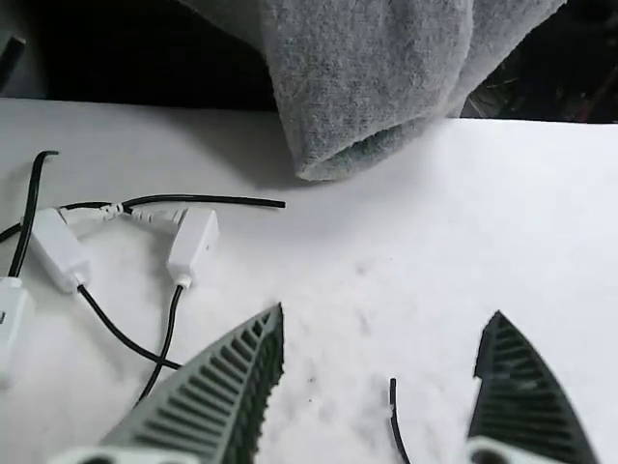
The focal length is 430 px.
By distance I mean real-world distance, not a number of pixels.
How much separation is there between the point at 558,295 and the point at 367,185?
17.8 centimetres

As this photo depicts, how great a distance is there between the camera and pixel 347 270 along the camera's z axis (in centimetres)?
33.1

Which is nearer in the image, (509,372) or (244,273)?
(509,372)

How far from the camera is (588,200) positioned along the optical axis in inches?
16.90

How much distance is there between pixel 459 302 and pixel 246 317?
15.8 cm

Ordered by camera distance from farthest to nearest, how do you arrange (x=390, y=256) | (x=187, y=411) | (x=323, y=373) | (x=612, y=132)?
(x=612, y=132) → (x=390, y=256) → (x=323, y=373) → (x=187, y=411)

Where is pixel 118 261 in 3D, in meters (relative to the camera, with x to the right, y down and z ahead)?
(-0.134, 0.019, 0.307)

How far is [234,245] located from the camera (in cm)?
33.1

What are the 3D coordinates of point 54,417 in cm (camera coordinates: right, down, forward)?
(-13.9, 10.0, 23.9)

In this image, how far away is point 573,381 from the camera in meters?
0.298

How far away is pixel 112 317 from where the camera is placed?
0.281m

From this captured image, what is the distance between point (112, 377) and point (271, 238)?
144 mm

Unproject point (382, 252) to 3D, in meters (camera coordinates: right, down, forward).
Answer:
(0.059, 0.015, 0.347)

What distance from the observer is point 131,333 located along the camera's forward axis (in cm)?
27.6

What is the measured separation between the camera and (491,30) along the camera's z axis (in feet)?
1.038

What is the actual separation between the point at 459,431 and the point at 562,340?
0.115 m

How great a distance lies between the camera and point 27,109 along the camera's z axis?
0.390m

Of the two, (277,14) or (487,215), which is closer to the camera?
(277,14)

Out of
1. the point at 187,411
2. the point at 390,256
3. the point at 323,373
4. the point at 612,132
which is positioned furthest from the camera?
the point at 612,132

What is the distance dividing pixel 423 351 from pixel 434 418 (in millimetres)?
44

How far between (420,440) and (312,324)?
0.314 feet

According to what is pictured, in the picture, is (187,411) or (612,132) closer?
(187,411)

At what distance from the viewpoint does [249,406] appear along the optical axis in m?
0.095
